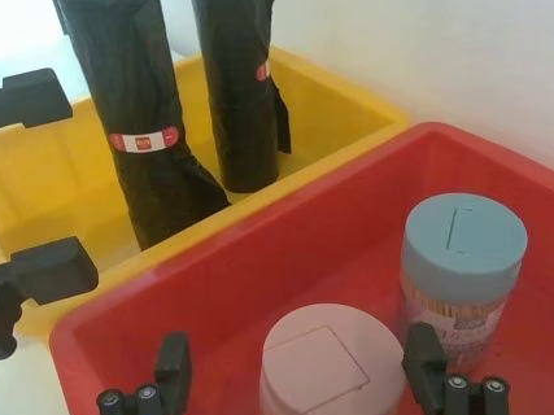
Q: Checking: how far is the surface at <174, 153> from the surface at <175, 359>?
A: 140 mm
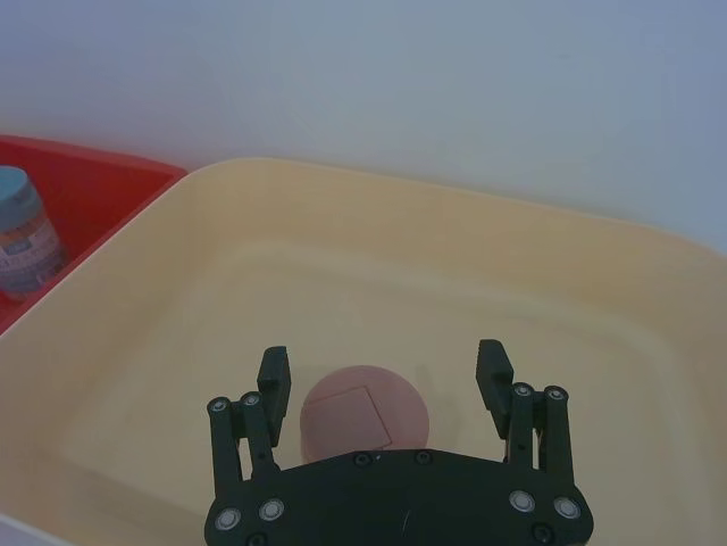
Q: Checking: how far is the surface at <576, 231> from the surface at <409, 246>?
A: 110 mm
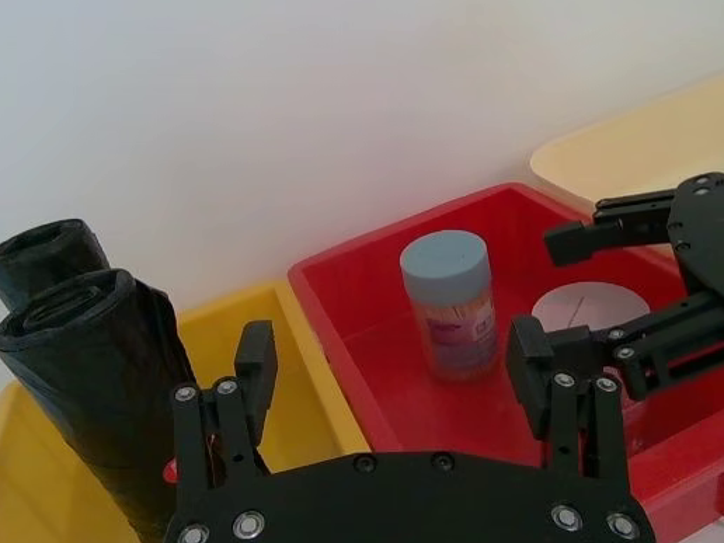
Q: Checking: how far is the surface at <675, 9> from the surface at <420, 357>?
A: 366 mm
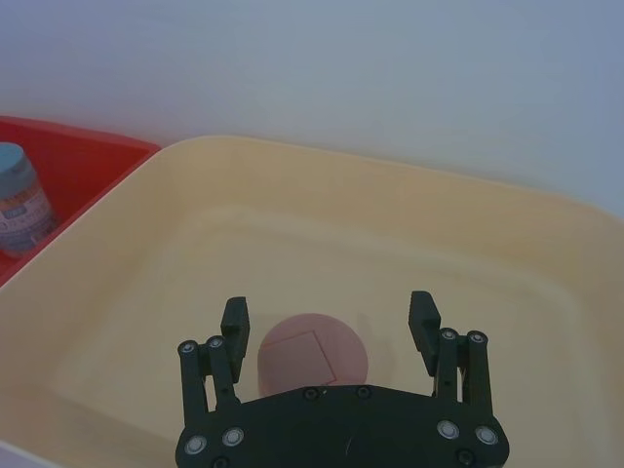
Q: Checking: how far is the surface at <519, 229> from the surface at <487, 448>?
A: 228 mm
